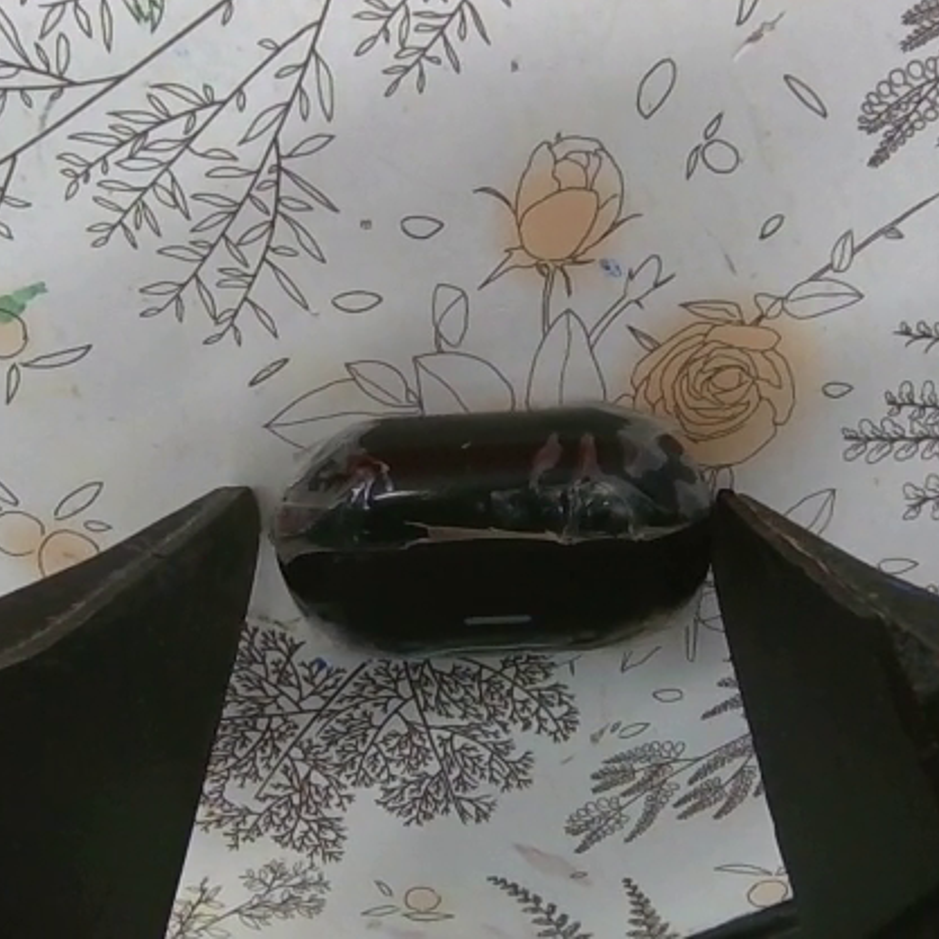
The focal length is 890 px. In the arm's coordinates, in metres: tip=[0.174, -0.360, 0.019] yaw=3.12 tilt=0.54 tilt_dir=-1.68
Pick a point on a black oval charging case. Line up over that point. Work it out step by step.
Black oval charging case: at (537, 528)
Going straight down, the gripper lands at: (483, 513)
Gap right in the image ≈ 0.007 m
Gap up in the image ≈ 0.006 m
Image right, in the arm's axes = (cos(yaw), sin(yaw)) = (cos(3.12), sin(3.12)) = (-1.000, 0.022)
Image up, in the arm's axes = (-sin(yaw), cos(yaw)) = (-0.022, -1.000)
Move = gap right · image right + gap up · image up = 0.007 · (-1.000, 0.022) + 0.006 · (-0.022, -1.000) = (-0.007, -0.006) m
New position = tip + move = (0.174, -0.360) + (-0.007, -0.006) = (0.167, -0.366) m
Length of the move = √((-0.007)² + (-0.006)²) = 0.009 m
Lined up before moving (within 0.02 m)? 0.009 < 0.02, so yes
